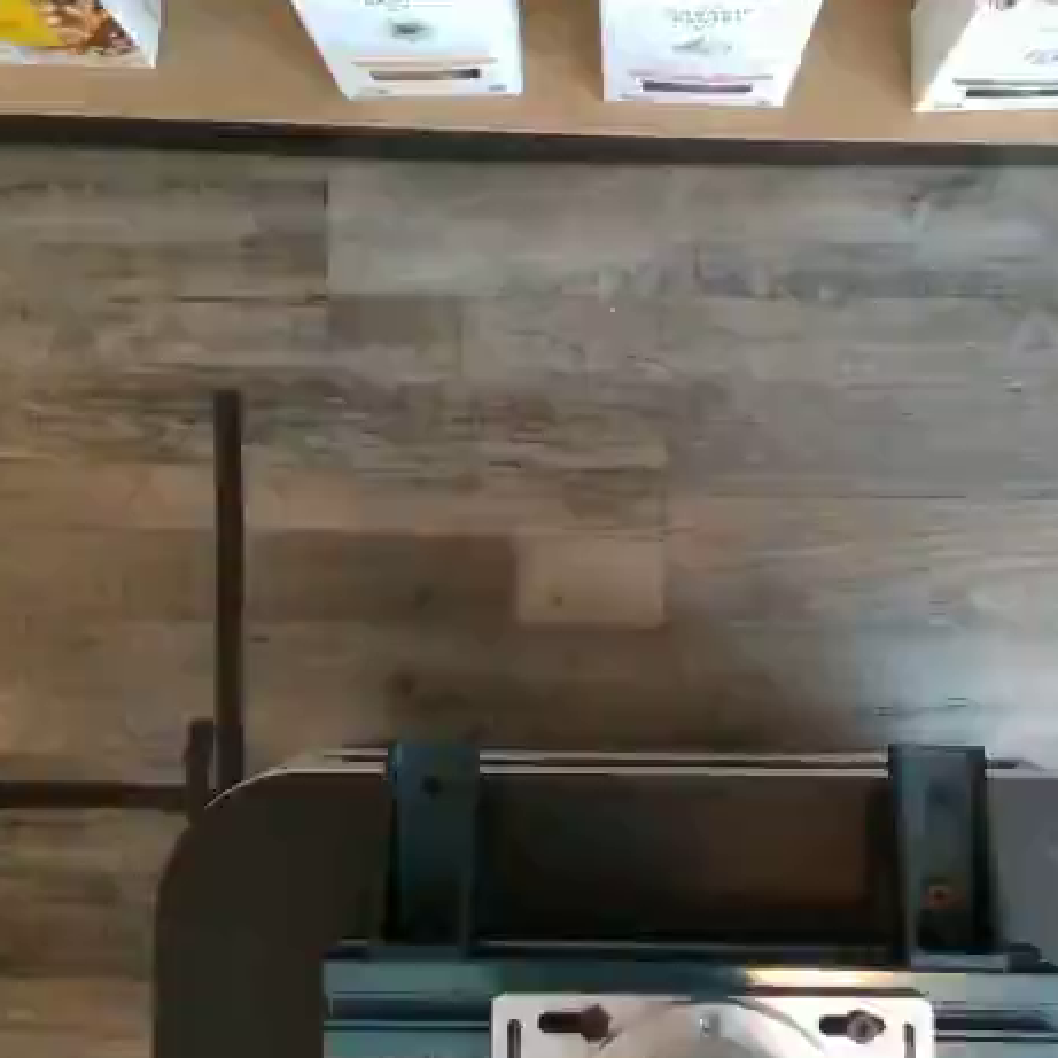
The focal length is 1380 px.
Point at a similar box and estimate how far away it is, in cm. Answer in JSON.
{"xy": [386, 42], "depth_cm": 83.5}
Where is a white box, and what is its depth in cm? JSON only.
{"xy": [992, 49], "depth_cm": 81.5}
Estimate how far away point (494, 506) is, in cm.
99.6
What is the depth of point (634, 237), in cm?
99.7
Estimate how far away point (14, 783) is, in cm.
100.1
